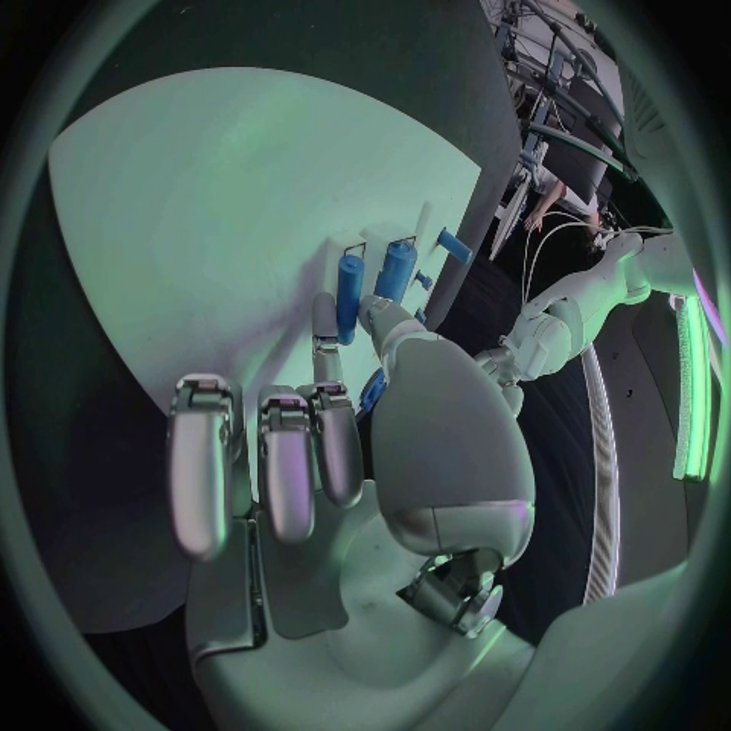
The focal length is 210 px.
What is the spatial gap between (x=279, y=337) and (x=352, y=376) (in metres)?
0.16

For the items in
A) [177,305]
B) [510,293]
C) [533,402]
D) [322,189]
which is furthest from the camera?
[510,293]

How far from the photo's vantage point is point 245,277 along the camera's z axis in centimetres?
8.2

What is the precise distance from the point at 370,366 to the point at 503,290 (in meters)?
2.16

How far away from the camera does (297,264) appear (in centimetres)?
10.2

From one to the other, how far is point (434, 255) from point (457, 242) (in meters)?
0.04

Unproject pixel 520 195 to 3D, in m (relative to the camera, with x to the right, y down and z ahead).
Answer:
(1.146, -0.968, 0.996)

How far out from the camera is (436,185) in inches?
6.25

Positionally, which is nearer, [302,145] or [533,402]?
[302,145]

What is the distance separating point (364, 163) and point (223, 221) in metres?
0.08

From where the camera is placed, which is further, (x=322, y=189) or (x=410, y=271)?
(x=410, y=271)

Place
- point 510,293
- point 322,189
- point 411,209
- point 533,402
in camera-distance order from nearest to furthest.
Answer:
point 322,189 → point 411,209 → point 533,402 → point 510,293

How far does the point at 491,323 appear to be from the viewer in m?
1.42

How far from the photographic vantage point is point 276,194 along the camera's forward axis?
71 mm

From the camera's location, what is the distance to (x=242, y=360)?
10.6 cm

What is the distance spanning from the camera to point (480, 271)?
1.79 m

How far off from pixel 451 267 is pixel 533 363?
0.765ft

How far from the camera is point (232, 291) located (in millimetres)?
80

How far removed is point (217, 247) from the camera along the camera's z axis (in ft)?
0.21

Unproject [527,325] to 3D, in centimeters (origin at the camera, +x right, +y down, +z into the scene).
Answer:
(29.8, -5.6, 28.8)

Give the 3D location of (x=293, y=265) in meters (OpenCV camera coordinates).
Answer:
(-0.035, -0.042, 0.100)

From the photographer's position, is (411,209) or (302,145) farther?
(411,209)

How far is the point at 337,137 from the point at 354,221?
0.146ft
